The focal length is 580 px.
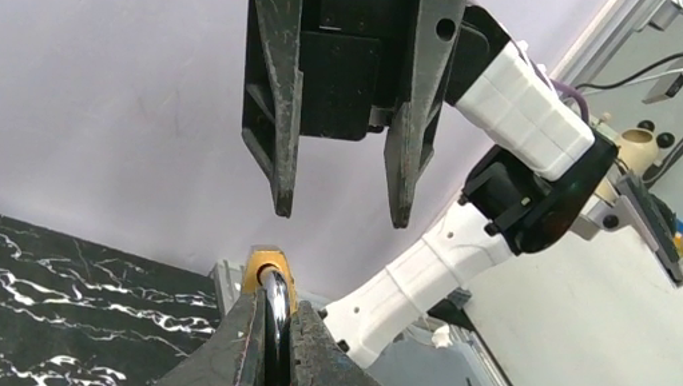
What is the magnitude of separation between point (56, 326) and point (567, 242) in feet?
8.323

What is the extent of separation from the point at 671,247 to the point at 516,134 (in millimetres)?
411

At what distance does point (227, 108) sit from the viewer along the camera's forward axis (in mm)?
726

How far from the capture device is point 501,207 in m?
0.556

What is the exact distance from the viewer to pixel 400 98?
0.239m

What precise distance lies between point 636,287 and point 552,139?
2204 mm

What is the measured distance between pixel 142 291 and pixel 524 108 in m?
0.499

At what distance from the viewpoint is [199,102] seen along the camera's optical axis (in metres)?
0.709

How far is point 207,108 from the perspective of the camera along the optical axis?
0.718 meters

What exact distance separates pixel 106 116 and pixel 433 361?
0.655m

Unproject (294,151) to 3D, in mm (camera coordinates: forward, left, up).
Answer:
(220, 18, 15)

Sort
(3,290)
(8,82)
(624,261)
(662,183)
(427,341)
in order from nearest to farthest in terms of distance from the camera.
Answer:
(3,290) < (8,82) < (427,341) < (624,261) < (662,183)

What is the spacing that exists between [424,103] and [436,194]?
26.35 inches

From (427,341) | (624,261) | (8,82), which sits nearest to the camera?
(8,82)

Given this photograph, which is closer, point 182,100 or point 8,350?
point 8,350

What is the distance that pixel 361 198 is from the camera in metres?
0.870

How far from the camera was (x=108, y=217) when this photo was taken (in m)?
0.745

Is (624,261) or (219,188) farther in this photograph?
(624,261)

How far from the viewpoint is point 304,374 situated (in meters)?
0.092

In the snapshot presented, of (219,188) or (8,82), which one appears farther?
(219,188)

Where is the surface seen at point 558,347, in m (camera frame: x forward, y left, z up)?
(2.586, -0.947, -0.685)

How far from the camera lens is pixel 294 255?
89.2 centimetres

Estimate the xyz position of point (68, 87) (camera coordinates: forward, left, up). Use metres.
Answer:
(0.651, 0.316, 0.123)
